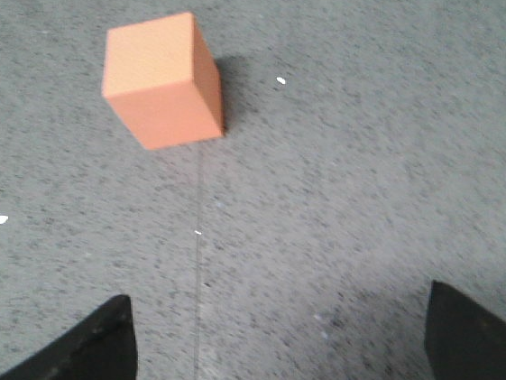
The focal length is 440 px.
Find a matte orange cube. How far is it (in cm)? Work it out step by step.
Location: (161, 81)
Edge pixels: (148, 21), (172, 145)
Size in pixels = √((172 − 148)² + (145 − 21)²) = 126 px
Physical size ≈ 8.5 cm
Distance from the camera = focal length × physical size ÷ size in pixels = 440 × 8.5 ÷ 126 = 29.7 cm
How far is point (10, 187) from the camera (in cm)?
34.2
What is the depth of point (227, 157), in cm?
31.9
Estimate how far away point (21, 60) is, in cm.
40.6
